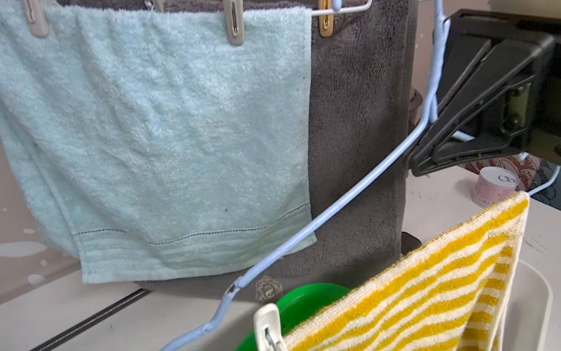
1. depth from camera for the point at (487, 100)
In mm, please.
158 mm
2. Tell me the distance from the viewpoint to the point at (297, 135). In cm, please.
31.1 cm
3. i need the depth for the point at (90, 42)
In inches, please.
10.6 in
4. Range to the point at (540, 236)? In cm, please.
55.8 cm
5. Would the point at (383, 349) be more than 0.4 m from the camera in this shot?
No
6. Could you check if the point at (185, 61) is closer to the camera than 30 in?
Yes
